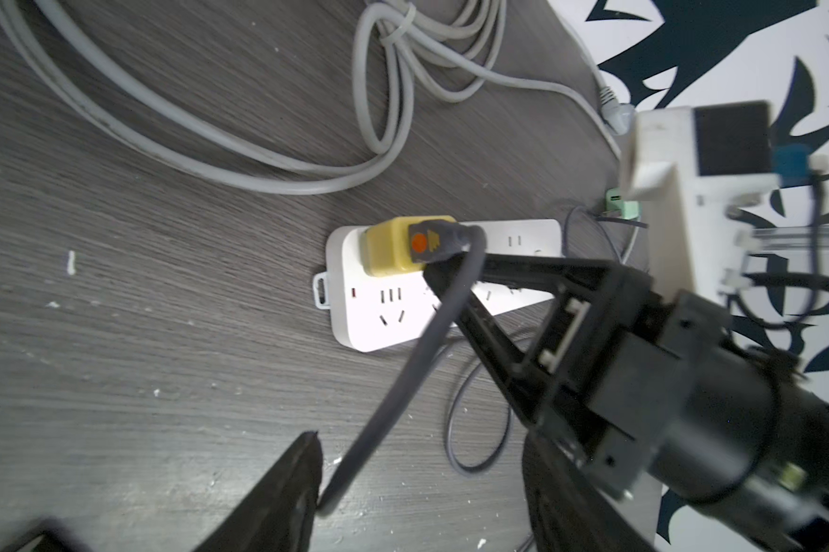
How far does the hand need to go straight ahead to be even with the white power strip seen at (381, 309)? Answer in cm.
10.2 centimeters

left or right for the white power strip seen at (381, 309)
left

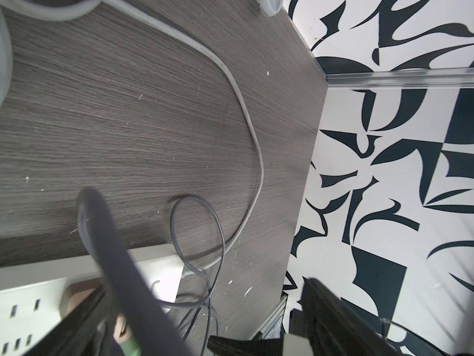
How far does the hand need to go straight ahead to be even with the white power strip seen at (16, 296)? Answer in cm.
2.8 centimeters

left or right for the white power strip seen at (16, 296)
left

